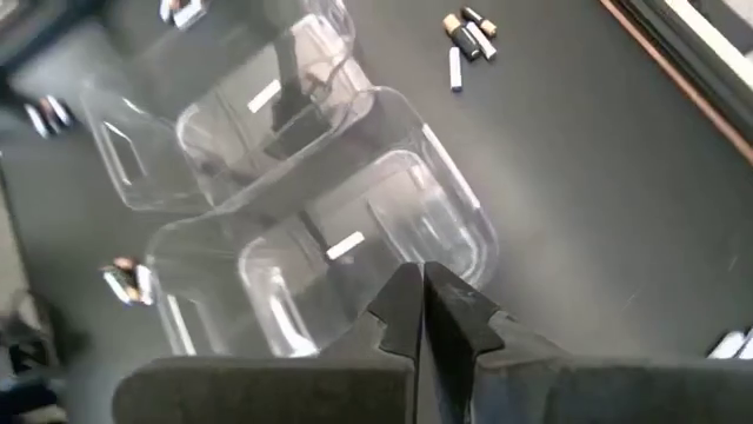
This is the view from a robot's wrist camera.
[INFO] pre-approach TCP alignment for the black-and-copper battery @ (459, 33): 67 mm to the right, 91 mm up
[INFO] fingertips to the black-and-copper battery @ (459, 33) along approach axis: 322 mm
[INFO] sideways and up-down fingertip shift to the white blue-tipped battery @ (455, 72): 62 mm to the right, 54 mm up
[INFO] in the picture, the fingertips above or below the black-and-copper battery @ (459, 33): below
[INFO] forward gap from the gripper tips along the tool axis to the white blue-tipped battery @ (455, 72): 304 mm
